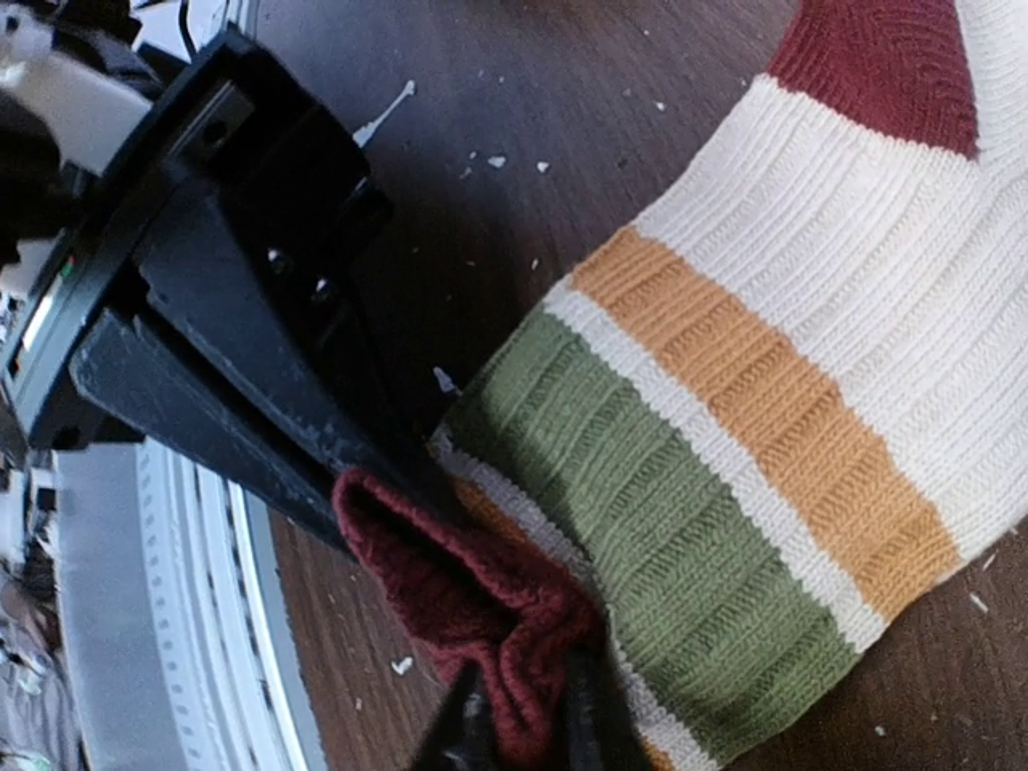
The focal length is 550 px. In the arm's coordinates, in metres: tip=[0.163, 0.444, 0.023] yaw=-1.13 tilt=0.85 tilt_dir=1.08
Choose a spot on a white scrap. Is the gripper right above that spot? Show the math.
White scrap: pixel (412, 89)
Going straight down, the gripper lands at: (561, 661)
Offset right in the image ≈ -0.048 m
Offset up in the image ≈ 0.165 m
Image right, in the arm's axes = (cos(yaw), sin(yaw)) = (cos(-1.13), sin(-1.13)) = (0.427, -0.904)
Image up, in the arm's axes = (-sin(yaw), cos(yaw)) = (0.904, 0.427)
Move = offset right × image right + offset up × image up = -0.048 × (0.427, -0.904) + 0.165 × (0.904, 0.427) = (0.129, 0.114) m
Goal = tip + move = (0.163, 0.444) + (0.129, 0.114) = (0.292, 0.558) m
Distance to move = √(0.129² + 0.114²) = 0.172 m
Lined up (within 0.02 m)? 0.172 ≥ 0.02, so no
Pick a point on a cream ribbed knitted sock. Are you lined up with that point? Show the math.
Cream ribbed knitted sock: pixel (755, 421)
Going straight down, the gripper lands at: (561, 661)
Offset right in the image ≈ 0.042 m
Offset up in the image ≈ 0.043 m
Image right, in the arm's axes = (cos(yaw), sin(yaw)) = (cos(-1.13), sin(-1.13)) = (0.427, -0.904)
Image up, in the arm's axes = (-sin(yaw), cos(yaw)) = (0.904, 0.427)
Move = offset right × image right + offset up × image up = 0.042 × (0.427, -0.904) + 0.043 × (0.904, 0.427) = (0.057, -0.020) m
Goal = tip + move = (0.163, 0.444) + (0.057, -0.020) = (0.220, 0.424) m
Distance to move = √(0.057² + (-0.020)²) = 0.060 m
Lined up (within 0.02 m)? 0.060 ≥ 0.02, so no
